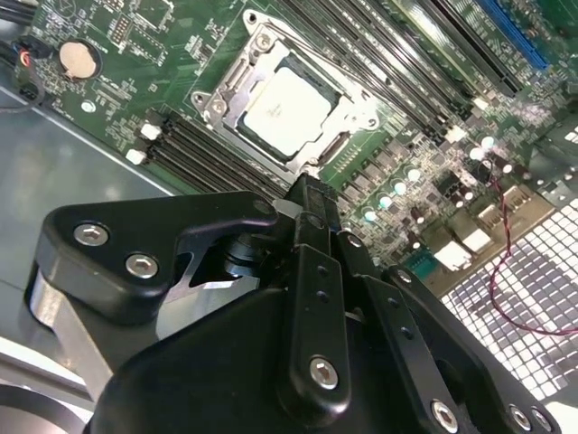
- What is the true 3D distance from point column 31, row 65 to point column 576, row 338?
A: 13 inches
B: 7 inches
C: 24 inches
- A
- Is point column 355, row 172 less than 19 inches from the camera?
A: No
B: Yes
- B
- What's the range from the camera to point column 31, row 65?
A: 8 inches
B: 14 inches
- A
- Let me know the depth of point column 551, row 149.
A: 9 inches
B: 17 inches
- A
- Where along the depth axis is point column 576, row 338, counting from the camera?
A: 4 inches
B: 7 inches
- B
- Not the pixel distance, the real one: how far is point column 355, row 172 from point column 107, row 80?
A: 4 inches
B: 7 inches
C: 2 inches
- B
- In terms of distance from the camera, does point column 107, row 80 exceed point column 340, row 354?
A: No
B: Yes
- B
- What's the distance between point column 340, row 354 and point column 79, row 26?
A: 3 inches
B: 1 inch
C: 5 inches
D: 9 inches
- D
